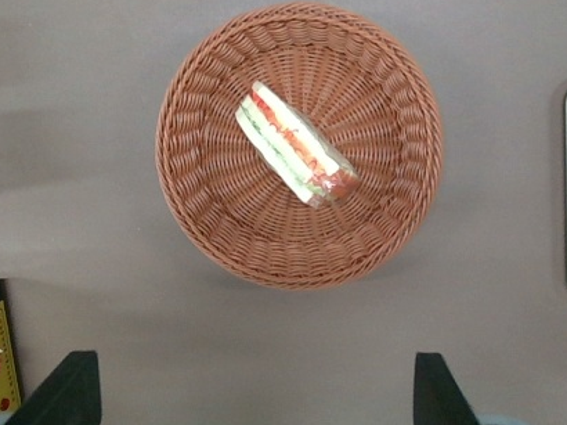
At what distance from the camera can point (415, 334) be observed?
0.640 meters

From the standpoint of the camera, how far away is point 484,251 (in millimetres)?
612

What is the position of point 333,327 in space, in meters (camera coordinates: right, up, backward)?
(0.061, -0.136, -0.644)

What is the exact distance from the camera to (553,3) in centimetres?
54.7

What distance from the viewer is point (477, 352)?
0.640 metres

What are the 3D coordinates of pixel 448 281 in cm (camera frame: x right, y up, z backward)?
(19.3, -8.0, -62.3)

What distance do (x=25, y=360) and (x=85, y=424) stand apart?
24.00 inches

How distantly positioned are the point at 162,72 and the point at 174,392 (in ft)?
1.263

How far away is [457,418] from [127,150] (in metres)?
0.551

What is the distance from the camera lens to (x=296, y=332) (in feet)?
2.126

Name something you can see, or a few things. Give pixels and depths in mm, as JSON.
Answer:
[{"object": "round reddish-brown basket", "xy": [202, 197], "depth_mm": 592}, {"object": "sandwich", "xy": [291, 143], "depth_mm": 497}]

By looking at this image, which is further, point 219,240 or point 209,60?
point 219,240

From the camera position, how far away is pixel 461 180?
1.954 ft

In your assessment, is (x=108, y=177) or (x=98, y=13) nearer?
(x=98, y=13)

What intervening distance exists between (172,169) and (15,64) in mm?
220

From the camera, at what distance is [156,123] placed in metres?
0.601

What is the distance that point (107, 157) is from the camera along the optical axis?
2.012 feet

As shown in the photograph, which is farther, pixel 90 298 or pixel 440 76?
pixel 90 298
